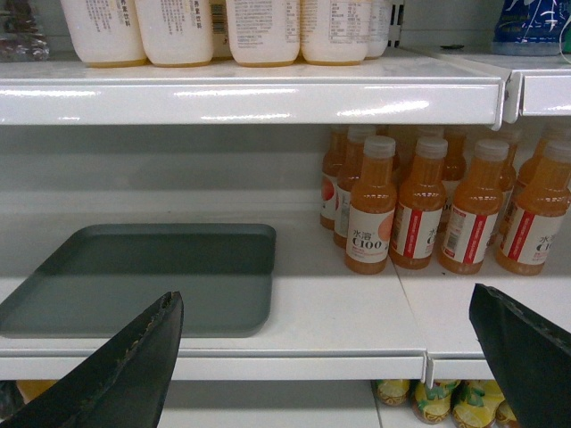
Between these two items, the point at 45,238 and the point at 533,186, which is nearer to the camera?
the point at 533,186

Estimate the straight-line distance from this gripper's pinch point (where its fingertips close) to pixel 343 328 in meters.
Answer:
0.356

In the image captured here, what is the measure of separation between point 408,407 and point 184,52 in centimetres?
66.6

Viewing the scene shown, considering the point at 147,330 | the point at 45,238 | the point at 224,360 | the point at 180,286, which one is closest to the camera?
the point at 147,330

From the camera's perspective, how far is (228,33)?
32.3cm

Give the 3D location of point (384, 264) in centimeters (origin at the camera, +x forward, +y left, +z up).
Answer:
(53.6, -13.6, -6.7)

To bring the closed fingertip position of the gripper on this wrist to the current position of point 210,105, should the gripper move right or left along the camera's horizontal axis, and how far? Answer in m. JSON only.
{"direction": "left", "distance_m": 0.069}

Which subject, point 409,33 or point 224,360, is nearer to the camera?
point 224,360

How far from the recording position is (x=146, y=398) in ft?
0.263

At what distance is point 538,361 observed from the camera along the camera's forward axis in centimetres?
7.6

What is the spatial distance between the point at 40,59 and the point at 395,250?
509mm

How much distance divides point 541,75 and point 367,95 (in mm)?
125

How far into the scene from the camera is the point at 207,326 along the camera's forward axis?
0.430m

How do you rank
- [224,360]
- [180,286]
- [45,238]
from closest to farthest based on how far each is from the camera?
[224,360] → [180,286] → [45,238]

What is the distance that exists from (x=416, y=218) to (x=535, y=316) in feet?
1.415

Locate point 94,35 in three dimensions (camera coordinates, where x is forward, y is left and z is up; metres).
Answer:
(0.317, 0.177, 0.164)

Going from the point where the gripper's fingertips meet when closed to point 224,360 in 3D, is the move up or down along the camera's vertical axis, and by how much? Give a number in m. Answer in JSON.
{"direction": "down", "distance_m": 0.133}

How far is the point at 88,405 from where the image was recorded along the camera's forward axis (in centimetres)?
6.2

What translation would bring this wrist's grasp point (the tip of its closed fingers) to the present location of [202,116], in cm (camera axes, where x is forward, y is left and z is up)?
(15.8, 7.4, 9.8)

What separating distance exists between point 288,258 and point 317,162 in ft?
0.621

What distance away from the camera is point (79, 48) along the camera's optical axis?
1.071 feet

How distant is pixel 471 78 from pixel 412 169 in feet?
0.788

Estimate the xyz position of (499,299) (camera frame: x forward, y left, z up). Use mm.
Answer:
(91, -52, -20)

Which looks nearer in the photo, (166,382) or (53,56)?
(166,382)

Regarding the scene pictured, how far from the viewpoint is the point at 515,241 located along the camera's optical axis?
507 mm

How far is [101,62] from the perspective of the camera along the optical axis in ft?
1.085

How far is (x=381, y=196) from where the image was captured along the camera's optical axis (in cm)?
48.2
